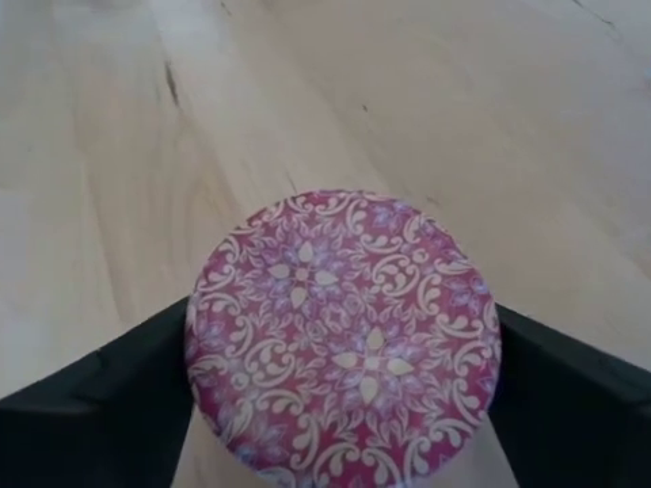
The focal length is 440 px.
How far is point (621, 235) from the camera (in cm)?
12.6
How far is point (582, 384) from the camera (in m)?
0.066
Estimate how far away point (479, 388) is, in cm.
7.6
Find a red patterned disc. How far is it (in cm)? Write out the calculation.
Pixel: (343, 344)
Endpoints: (186, 339), (499, 339)
Apparent span = 499 - 186 = 313 px
Actual span ~ 5.8 cm
Distance = focal length * actual span / apparent span = 440 * 5.8 / 313 = 8.2 cm
